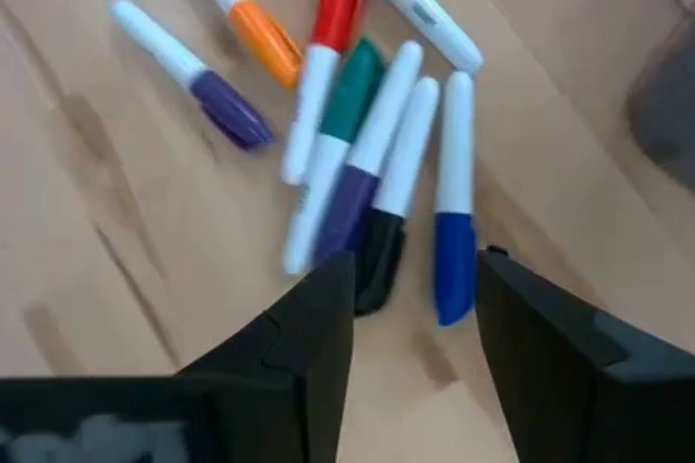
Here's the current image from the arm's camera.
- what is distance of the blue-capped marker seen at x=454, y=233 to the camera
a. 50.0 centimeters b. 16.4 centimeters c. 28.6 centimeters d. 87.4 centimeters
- b. 16.4 centimeters
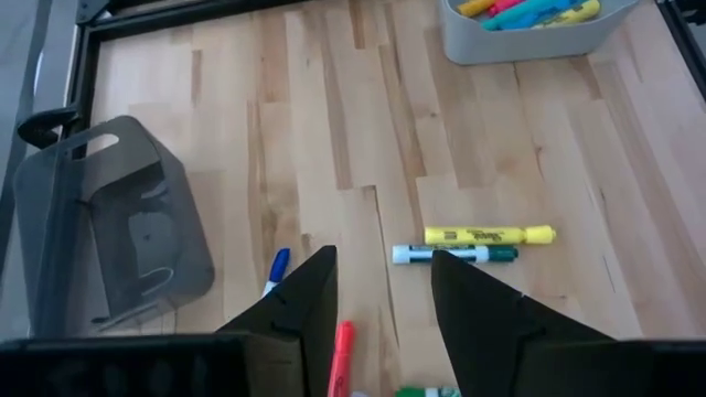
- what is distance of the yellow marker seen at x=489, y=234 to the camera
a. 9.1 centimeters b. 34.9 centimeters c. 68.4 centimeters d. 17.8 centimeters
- b. 34.9 centimeters
